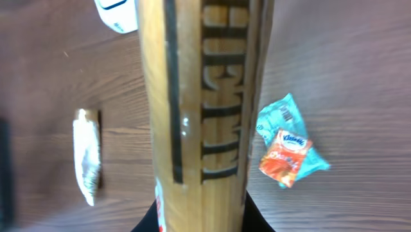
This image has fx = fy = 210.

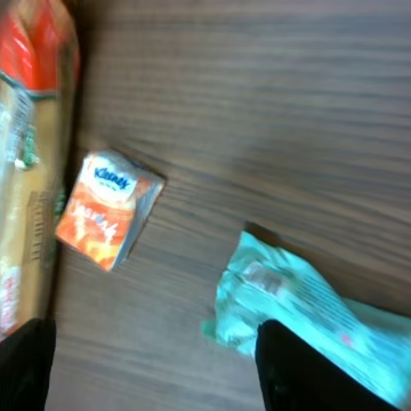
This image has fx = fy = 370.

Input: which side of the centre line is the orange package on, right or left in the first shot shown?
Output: right
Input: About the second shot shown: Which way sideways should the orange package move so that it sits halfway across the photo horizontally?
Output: right
